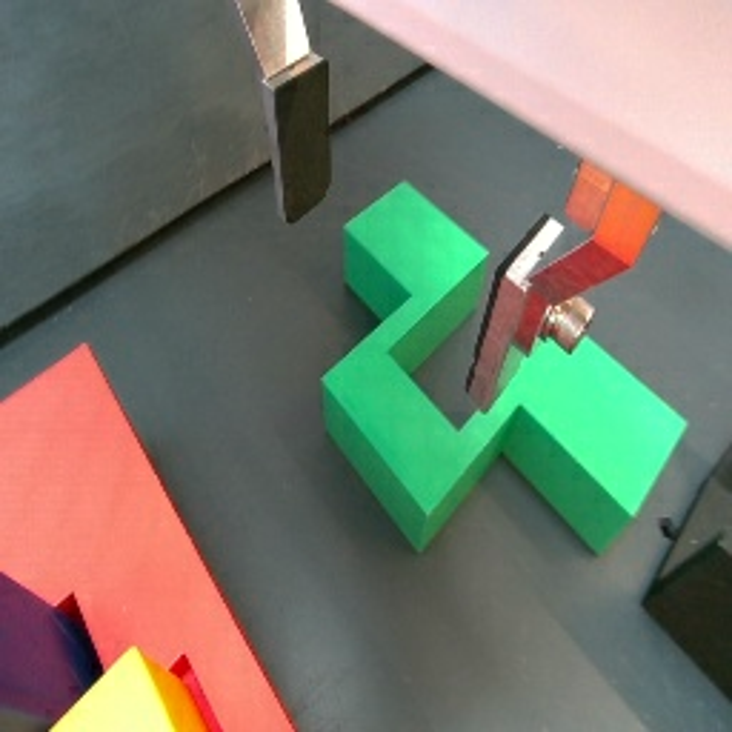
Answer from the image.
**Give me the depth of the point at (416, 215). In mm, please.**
236mm, roughly.

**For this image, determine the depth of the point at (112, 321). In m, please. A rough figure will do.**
It's roughly 0.24m from the lens.

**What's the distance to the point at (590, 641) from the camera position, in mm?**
Close to 168mm.

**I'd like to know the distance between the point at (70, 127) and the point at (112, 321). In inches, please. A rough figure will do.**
3in or so.

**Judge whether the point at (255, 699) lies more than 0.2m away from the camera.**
No

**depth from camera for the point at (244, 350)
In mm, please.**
The point at (244, 350) sits about 231mm away.

